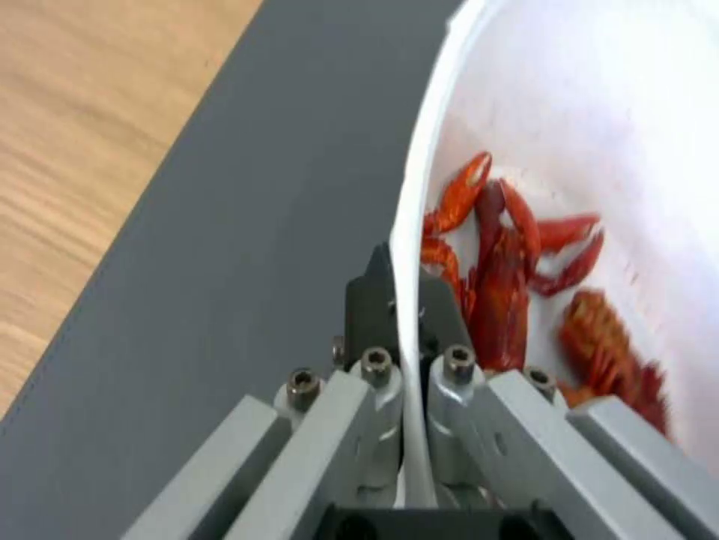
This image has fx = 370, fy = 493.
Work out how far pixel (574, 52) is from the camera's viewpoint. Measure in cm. 19
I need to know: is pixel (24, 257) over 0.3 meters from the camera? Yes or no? No
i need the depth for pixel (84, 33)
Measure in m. 0.24
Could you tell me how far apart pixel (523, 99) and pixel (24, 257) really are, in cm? 28
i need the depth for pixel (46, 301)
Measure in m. 0.19
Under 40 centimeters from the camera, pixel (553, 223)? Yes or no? Yes
